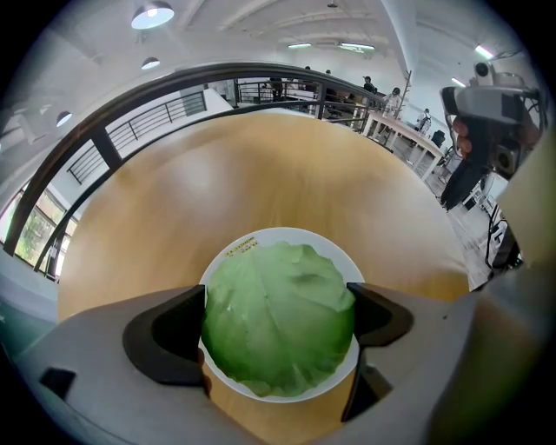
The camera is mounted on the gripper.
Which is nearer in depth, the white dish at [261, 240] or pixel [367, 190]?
The white dish at [261, 240]

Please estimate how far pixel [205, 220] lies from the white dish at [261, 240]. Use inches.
3.1 in

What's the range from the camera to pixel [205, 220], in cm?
15.3 cm

